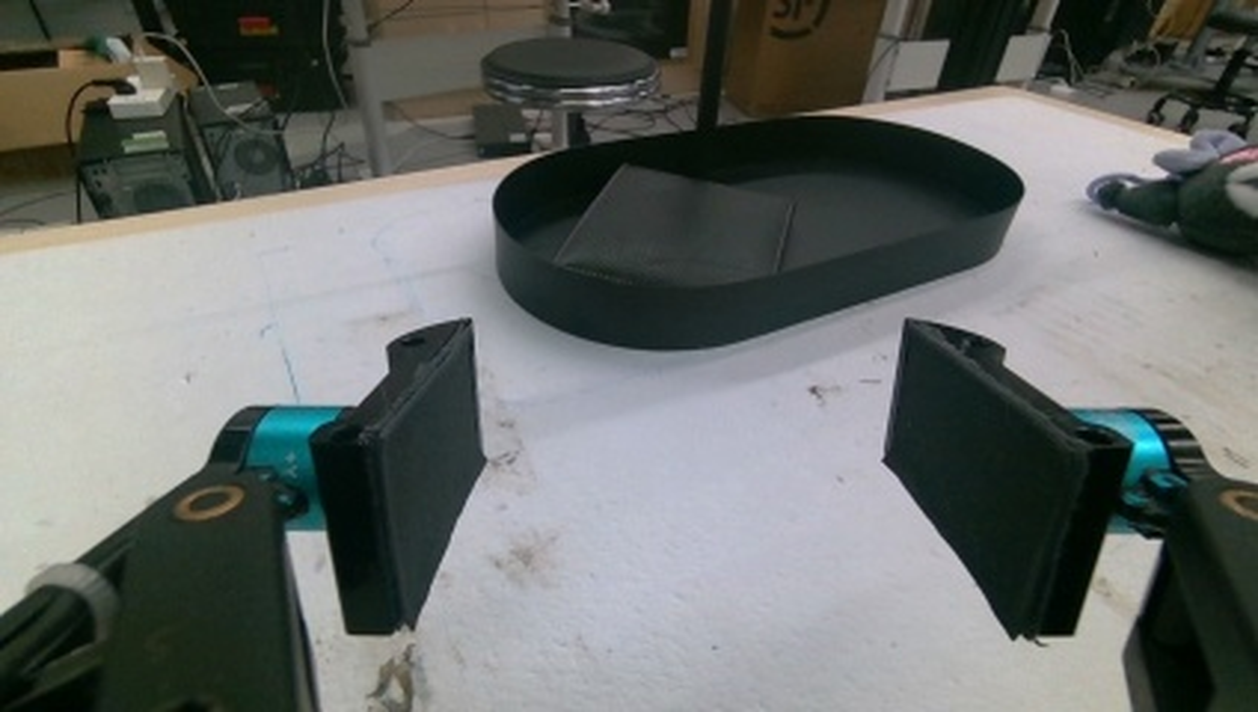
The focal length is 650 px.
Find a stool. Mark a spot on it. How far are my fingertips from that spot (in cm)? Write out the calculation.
Where the fingertips would meet: at (684, 398), depth ≈ 11.4 cm
Stool: at (571, 75), depth ≈ 106.9 cm
Ahead = object depth - fingertip depth = 106.9 - 11.4 = 95.5 cm
Right of the fingertips ≈ -10.6 cm
Down from the fingertips ≈ -47.5 cm
Total distance = √(ahead² + right² + down²) = √(95.5² + (-10.6)² + (-47.5)²) = 107.2 cm
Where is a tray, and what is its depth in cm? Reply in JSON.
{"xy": [906, 200], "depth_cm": 39.7}
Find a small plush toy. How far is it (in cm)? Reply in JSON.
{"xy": [1203, 200], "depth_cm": 33.9}
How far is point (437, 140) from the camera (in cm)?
221.2
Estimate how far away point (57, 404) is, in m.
0.223
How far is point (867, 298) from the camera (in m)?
0.295
